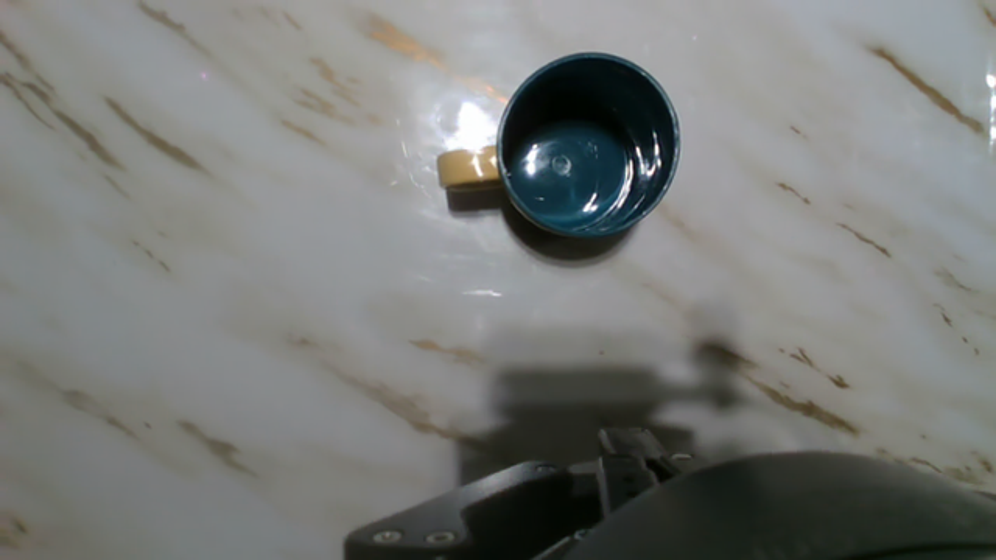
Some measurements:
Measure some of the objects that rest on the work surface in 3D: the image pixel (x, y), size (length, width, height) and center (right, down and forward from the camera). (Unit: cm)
1. teal mug: [589, 145]; [10.5, 7.9, 9.6]; [3.3, -6.9, 37.2] cm

